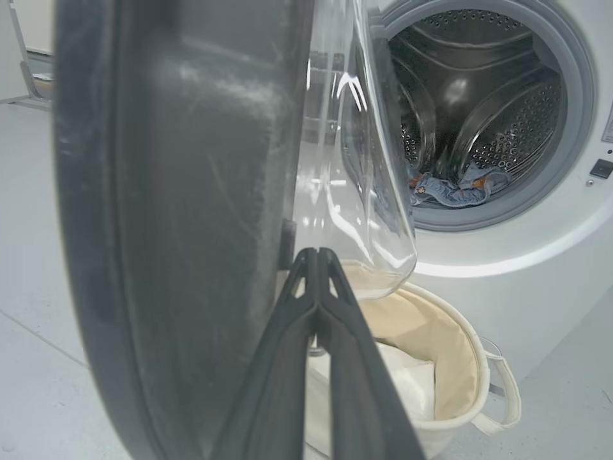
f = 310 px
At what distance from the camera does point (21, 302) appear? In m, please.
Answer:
0.72 meters
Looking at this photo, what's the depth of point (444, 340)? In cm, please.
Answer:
55 centimeters
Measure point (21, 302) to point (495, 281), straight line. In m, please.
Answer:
0.98 meters
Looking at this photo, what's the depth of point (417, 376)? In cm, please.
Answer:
55 centimeters
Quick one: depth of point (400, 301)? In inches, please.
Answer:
23 inches
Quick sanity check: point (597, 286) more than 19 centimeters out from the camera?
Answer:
yes
